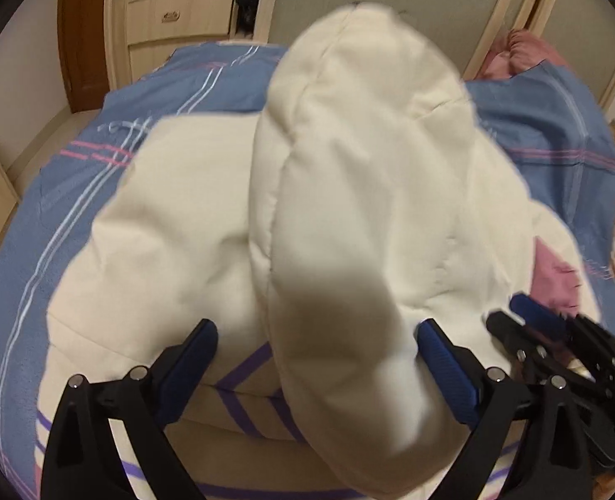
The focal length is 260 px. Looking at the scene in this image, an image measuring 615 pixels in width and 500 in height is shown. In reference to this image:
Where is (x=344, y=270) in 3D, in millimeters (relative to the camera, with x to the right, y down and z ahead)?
(12, 7, 86)

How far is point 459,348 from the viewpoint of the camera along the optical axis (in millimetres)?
77

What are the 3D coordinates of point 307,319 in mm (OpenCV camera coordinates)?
(0, 24, 87)

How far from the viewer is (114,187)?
0.568 feet

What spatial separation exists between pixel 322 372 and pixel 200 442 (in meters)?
0.076

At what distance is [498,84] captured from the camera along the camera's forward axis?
0.466 meters

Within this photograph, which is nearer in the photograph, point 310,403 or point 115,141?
point 310,403

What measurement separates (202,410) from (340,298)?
0.275 ft

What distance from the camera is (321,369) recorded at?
86 millimetres

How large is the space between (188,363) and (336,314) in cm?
5.6

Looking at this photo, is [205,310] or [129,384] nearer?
[129,384]

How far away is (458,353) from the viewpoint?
0.247 ft

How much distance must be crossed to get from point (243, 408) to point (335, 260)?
0.259 ft

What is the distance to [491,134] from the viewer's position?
0.454 metres

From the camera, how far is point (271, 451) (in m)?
0.095

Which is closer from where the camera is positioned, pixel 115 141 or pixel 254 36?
pixel 115 141

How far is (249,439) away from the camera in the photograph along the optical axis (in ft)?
0.317

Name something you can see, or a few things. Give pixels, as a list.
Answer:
- bedspread (67,218)
- raised cream garment (358,201)
